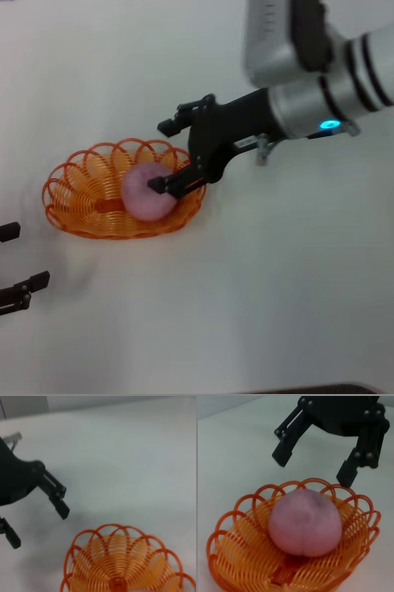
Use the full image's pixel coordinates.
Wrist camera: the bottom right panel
Please work out how wide the peach at (304, 520) is. Report lengths in mm. Roughly is fine. Digits only. 60
What's the camera depth reading for the basket at (239, 546)? Report lengths in mm. Roughly is fine. Digits only. 279
